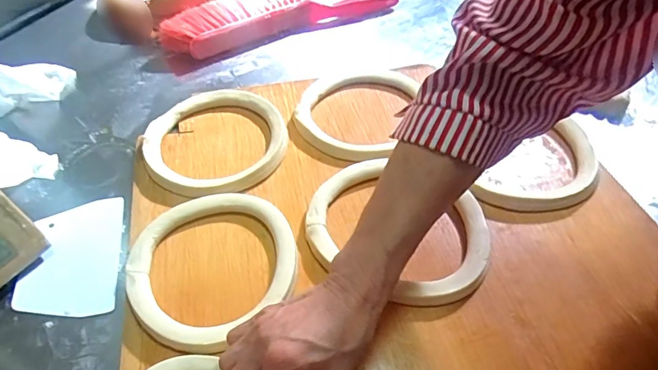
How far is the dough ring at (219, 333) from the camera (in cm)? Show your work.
Endpoints: (124, 270), (297, 270)
Physical span ≈ 17.2 cm
Span in the image = 297 − 124 = 173 px
Focal length ≈ 440 px
Depth = focal length × physical span ÷ span in the image = 440 × 17.2 ÷ 173 = 43.7 cm
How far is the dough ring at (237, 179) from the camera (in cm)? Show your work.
Endpoints: (140, 144), (288, 143)
Physical span ≈ 18.5 cm
Span in the image = √((288 − 140)² + (144 − 143)²) = 148 px
Depth = focal length × physical span ÷ span in the image = 440 × 18.5 ÷ 148 = 55.0 cm
